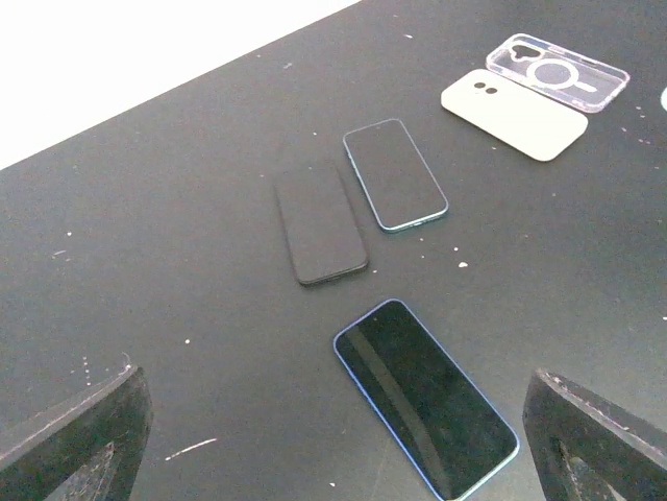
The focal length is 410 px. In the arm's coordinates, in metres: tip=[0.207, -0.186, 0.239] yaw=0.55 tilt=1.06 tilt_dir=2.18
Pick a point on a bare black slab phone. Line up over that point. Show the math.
Bare black slab phone: at (325, 242)
Where the gripper would land: (375, 490)
Error right in the picture: about -0.038 m
Error up in the picture: about 0.210 m
Picture right, in the arm's axes = (cos(yaw), sin(yaw)) = (cos(0.55), sin(0.55)) = (0.853, 0.523)
Picture up, in the arm's axes = (-sin(yaw), cos(yaw)) = (-0.523, 0.853)
Move = error right * picture right + error up * picture up = -0.038 * (0.853, 0.523) + 0.210 * (-0.523, 0.853) = (-0.142, 0.159) m
Target = tip + move = (0.207, -0.186) + (-0.142, 0.159) = (0.065, -0.027) m
Length of the move = sqrt((-0.142)^2 + 0.159^2) = 0.213 m
Lined up already (within 0.02 m)? 0.213 >= 0.02, so no
